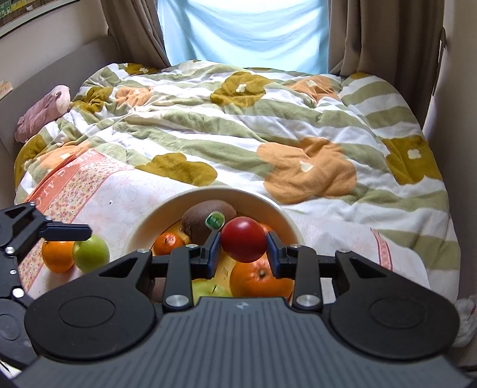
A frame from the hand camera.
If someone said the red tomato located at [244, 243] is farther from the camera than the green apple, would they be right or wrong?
wrong
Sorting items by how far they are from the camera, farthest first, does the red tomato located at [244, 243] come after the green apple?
yes
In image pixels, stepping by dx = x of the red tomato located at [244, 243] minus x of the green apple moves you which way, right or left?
right
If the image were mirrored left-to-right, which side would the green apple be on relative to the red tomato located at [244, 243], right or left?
right
